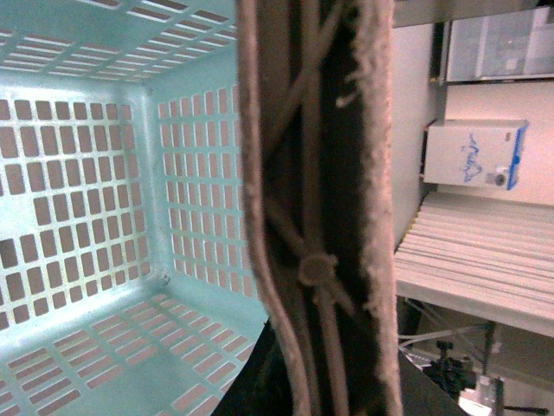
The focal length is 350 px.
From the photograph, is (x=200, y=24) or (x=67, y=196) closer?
(x=200, y=24)

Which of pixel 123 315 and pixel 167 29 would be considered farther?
pixel 123 315

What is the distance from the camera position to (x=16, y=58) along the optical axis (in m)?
0.220

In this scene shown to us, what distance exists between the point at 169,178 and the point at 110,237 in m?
0.076

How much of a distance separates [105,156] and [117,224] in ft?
0.204

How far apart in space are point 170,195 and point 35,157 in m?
0.111

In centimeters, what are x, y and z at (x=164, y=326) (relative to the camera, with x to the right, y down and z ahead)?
(-10.1, 10.2, 30.9)

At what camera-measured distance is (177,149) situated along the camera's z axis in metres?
0.310

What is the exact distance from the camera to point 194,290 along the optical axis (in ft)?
1.104

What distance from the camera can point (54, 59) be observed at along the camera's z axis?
0.230m

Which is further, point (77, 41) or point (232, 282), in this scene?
point (232, 282)

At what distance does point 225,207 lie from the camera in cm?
28.9

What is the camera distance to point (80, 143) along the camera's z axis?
28.3cm

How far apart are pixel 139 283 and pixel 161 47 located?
0.222 m

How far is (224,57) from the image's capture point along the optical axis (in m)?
0.253

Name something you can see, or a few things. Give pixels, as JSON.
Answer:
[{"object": "brown ribbed strip", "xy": [316, 217]}]

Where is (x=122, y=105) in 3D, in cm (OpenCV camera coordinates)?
(-13.6, -9.4, 30.3)

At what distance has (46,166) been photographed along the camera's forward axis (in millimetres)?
269
